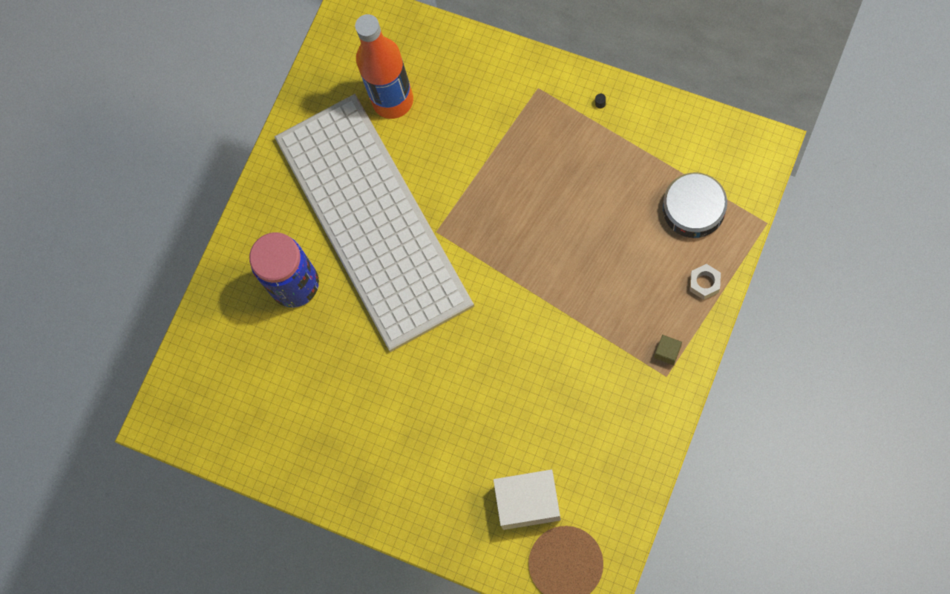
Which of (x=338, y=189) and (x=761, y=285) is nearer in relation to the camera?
(x=338, y=189)

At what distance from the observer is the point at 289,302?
6.190ft

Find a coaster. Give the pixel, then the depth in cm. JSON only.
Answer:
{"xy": [565, 561], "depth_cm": 178.9}

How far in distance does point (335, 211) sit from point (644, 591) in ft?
3.394

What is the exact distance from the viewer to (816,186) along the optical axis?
273.4 centimetres

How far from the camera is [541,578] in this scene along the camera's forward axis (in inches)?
70.32

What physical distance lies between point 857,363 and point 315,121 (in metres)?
1.214

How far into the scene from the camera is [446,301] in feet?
6.180

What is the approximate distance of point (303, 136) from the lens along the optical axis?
1.967 metres

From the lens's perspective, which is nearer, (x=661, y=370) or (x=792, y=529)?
(x=661, y=370)

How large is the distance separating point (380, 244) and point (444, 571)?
45.0 centimetres

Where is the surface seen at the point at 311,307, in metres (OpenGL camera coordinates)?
(-0.225, -0.014, -1.916)

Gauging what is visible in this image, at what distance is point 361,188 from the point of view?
193.8cm

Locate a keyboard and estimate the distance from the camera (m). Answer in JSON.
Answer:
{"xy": [374, 223], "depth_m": 1.926}

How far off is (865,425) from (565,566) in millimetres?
1023

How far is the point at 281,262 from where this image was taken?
1.797 m

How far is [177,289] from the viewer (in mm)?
2788

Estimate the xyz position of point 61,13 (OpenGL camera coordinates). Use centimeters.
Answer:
(-88.4, 60.5, -298.1)
